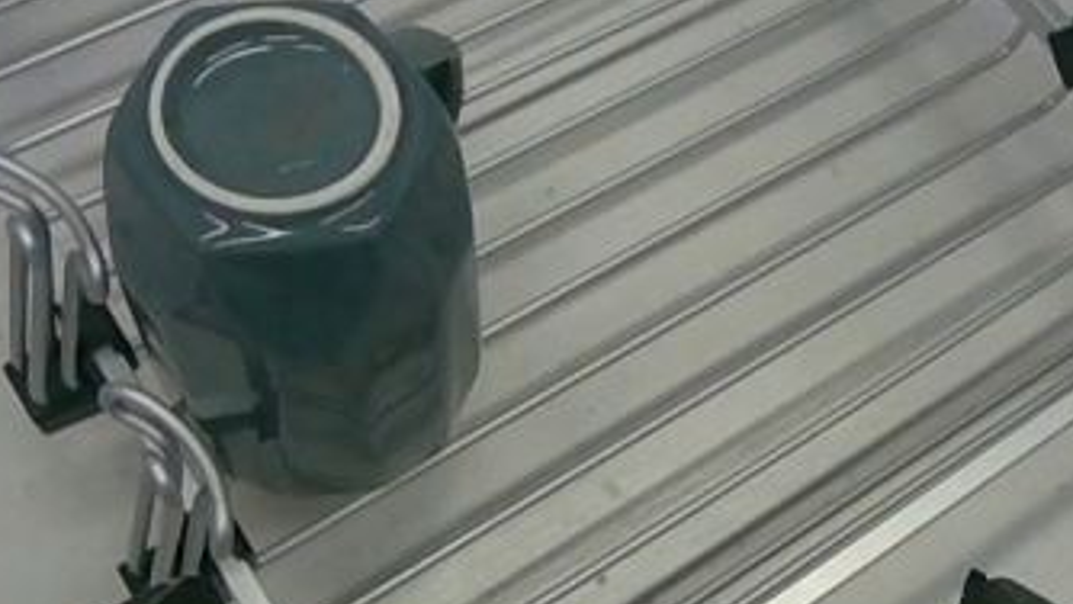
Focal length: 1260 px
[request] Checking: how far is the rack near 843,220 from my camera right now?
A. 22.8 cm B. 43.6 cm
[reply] B.
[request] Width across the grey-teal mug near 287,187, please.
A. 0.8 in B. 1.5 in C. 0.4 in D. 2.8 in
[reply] D.
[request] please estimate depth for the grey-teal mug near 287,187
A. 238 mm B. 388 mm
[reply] A.
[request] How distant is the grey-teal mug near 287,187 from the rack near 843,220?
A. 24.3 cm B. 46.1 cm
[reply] A.
